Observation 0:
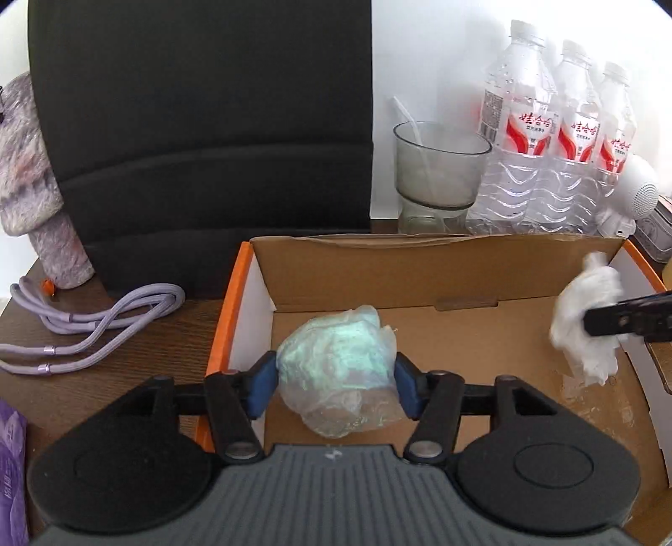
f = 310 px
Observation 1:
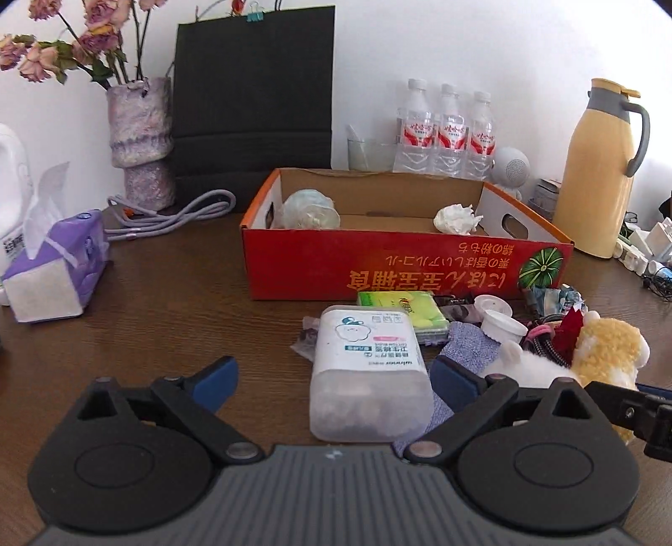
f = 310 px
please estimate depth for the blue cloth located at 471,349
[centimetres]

21.2

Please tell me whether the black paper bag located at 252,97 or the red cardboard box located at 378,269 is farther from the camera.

black paper bag

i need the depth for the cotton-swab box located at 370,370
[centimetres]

15.8

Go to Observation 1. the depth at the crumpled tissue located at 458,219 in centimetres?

41.2

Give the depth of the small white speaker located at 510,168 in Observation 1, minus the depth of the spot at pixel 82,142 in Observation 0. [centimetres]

33.0

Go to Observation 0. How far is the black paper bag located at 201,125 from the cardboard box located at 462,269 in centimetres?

19.9

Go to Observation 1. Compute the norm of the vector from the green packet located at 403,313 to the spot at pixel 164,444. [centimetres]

17.3

